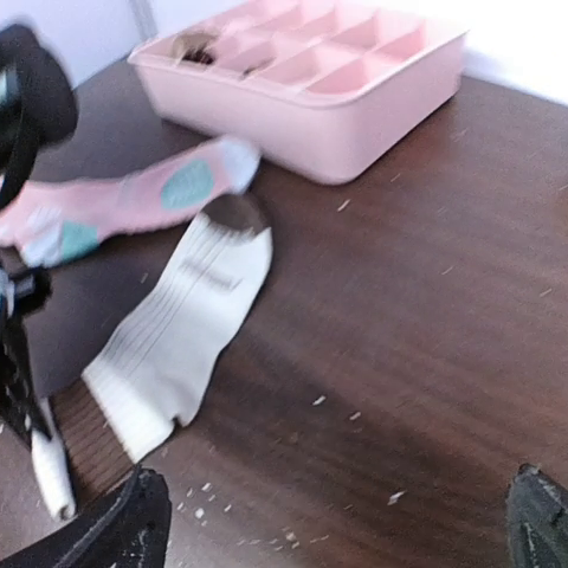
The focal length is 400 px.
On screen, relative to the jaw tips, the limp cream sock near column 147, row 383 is higher.
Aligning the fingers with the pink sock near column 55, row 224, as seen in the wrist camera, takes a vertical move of 1.0 centimeters up.
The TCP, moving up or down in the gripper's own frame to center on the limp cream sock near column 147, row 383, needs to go 5.9 centimeters down.
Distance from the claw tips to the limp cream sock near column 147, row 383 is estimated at 17.3 centimeters.
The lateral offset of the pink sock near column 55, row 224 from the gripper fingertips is 26.4 centimeters left.
